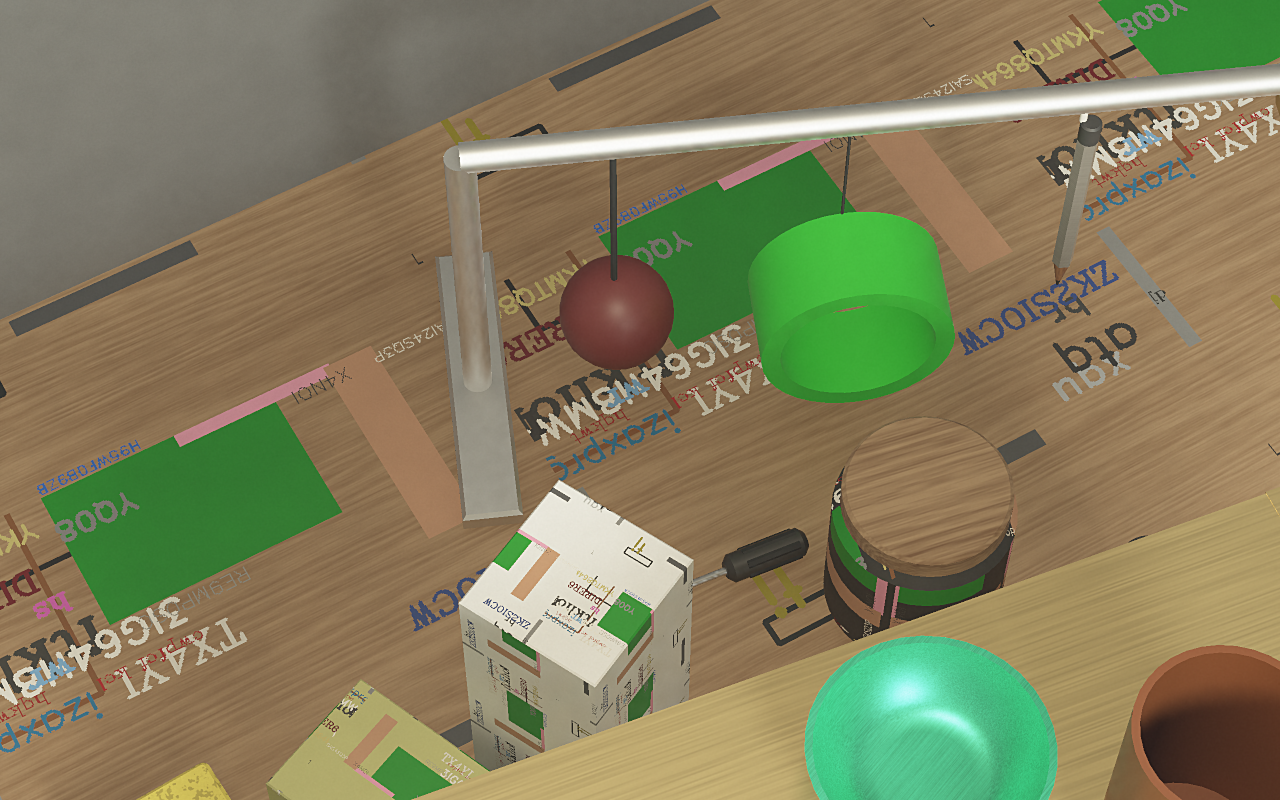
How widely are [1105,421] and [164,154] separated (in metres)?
0.496

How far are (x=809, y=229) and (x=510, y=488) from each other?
0.198 metres

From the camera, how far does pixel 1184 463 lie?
1.494 meters

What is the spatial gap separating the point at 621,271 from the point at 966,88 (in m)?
0.278

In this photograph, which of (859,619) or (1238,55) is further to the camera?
(1238,55)

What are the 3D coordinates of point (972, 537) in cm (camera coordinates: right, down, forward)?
(15.2, 6.3, 135.7)

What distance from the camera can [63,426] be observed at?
150.5cm

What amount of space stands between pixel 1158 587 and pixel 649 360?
418mm

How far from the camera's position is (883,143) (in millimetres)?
1601

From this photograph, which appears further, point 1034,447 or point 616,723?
point 1034,447

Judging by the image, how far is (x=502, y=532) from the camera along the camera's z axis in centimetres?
147.2

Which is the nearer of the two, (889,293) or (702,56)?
(889,293)

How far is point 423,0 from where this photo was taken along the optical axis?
152.1 centimetres

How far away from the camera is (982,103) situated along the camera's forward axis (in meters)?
1.357

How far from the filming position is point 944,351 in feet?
4.745

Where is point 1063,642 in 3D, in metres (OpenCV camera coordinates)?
(0.165, 0.095, 1.159)

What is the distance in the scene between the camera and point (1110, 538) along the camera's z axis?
1.471m

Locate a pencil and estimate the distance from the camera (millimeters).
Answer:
(1076, 194), 1420 millimeters
